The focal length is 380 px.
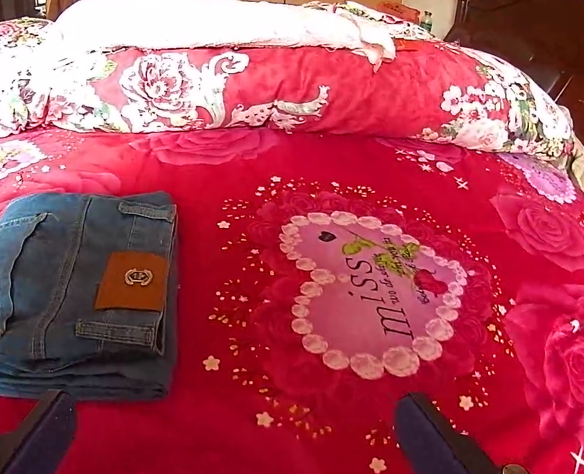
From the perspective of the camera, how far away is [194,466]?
0.231 m

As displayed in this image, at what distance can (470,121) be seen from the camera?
0.736m

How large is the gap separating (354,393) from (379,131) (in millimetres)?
577

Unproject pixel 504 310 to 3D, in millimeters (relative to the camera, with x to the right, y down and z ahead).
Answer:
(269, 81, 418)

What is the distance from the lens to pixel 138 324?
0.276 meters

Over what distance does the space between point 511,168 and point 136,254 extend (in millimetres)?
841

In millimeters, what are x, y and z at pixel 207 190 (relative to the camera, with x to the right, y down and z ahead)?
(-117, -66, 527)

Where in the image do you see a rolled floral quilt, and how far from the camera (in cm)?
(200, 92), 64.1 cm

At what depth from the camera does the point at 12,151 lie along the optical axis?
58.5 centimetres

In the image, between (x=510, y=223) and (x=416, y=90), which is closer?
(x=510, y=223)

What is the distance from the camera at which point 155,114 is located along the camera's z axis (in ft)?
2.135

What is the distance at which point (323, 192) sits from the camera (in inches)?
22.25

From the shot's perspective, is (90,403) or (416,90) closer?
(90,403)

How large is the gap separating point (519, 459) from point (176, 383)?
320 millimetres

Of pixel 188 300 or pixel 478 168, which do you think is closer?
pixel 188 300

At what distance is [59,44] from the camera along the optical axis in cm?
57.9

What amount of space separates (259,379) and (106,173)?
412mm

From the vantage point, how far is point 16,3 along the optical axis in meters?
2.200
